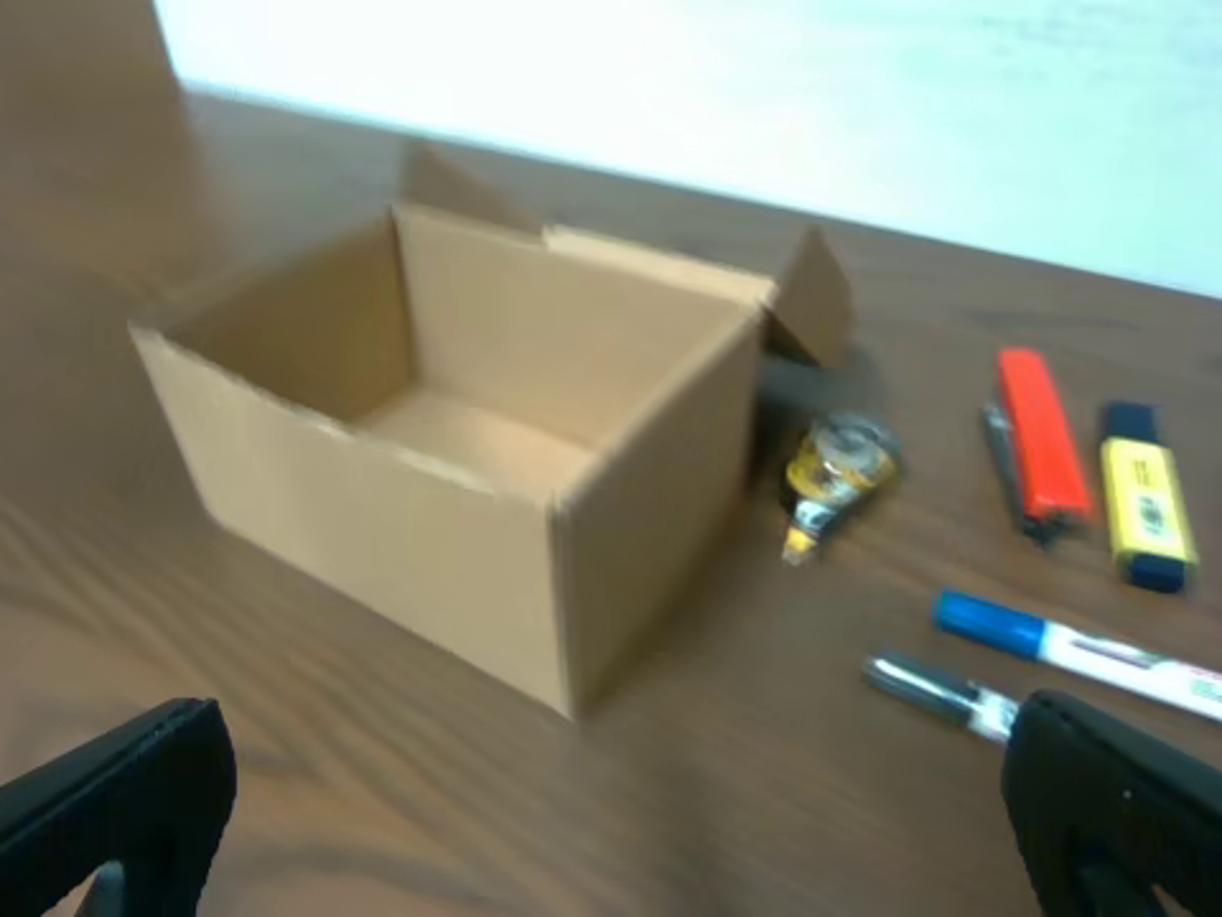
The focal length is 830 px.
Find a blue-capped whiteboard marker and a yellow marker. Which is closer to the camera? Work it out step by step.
Blue-capped whiteboard marker: at (1157, 676), depth ~ 28.1 cm
Yellow marker: at (1151, 536), depth ~ 33.2 cm
Comparison: 28.1 < 33.2
Answer: blue-capped whiteboard marker
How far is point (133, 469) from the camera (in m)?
0.393
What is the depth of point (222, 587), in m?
0.334
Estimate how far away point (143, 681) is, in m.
0.297
